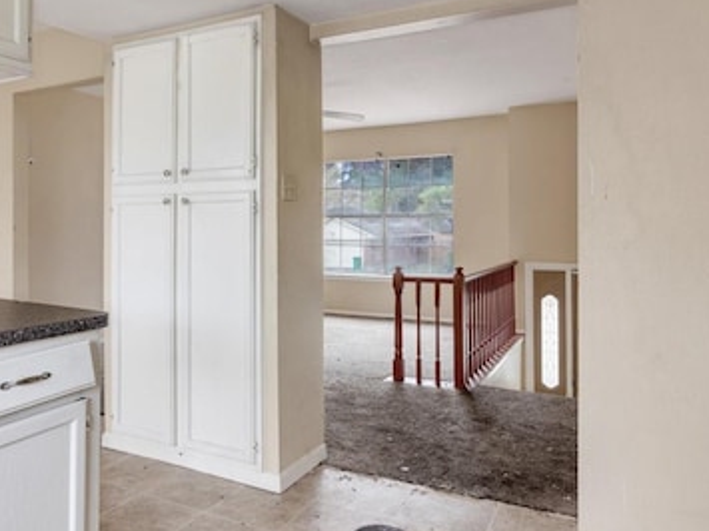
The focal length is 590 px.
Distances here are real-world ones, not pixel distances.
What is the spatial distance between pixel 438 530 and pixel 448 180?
5.70m

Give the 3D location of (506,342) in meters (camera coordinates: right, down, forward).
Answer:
(1.47, 0.75, 6.09)

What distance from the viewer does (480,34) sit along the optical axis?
392cm

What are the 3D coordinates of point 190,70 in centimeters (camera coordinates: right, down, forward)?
(-84, -99, 287)

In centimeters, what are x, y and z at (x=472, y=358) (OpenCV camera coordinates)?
(92, 74, 491)

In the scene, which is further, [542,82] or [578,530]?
[542,82]

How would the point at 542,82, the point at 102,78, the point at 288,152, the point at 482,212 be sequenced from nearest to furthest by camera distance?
1. the point at 288,152
2. the point at 102,78
3. the point at 542,82
4. the point at 482,212

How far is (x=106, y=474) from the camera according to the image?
2.88 m

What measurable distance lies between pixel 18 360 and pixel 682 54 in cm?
226

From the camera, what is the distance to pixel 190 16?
9.21ft

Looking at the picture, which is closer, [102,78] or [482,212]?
[102,78]

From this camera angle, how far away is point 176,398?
2987 millimetres

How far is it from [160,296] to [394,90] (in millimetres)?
3469

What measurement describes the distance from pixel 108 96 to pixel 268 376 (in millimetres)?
1778

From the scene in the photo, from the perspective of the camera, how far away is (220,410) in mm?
2891

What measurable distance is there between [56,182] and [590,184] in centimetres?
363

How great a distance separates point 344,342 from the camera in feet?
21.0

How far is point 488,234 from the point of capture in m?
7.41

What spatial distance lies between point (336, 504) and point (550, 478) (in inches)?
43.0

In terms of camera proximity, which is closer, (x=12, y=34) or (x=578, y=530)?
(x=12, y=34)

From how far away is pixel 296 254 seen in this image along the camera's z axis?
2.92m

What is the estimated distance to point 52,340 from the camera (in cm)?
163

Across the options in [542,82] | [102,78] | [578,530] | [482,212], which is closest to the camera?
[578,530]
